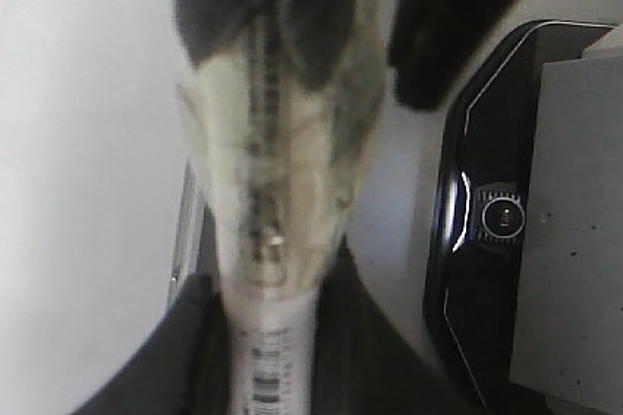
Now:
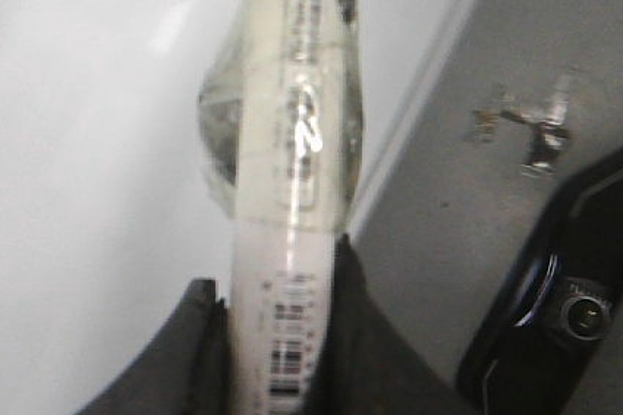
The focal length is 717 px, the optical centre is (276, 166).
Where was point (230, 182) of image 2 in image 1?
moved
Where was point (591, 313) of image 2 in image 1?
[505, 211]
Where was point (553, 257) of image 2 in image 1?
[464, 176]
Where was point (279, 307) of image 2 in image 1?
moved
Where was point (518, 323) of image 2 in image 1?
[455, 247]
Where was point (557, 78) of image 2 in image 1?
hidden
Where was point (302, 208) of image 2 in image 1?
moved
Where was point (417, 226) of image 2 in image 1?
hidden
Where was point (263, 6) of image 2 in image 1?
moved
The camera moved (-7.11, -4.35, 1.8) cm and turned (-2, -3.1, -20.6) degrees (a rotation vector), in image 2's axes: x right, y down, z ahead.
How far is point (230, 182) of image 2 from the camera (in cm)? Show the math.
Same point in image 1: it moved, so can't triangulate
Depth ≈ 11.2 cm
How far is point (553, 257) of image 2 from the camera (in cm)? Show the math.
Same point in image 1: (464, 176)
Lens distortion: small
Corrected for the turn = (464, 176) rotated by (2, 3.1, 20.6) degrees = (494, 225)
Disparity in x = 494 - 553 = -59 px
Pixels from centre = 494 - 276 = 218 px
Depth = (focal length · move right - pixels from centre · move ahead) / disparity = (717 · (-7.11) - 218 · 1.8) / (-59) = (-5097.87 - 392.4) / (-59) = -5490.27 / (-59) = 93.1 cm
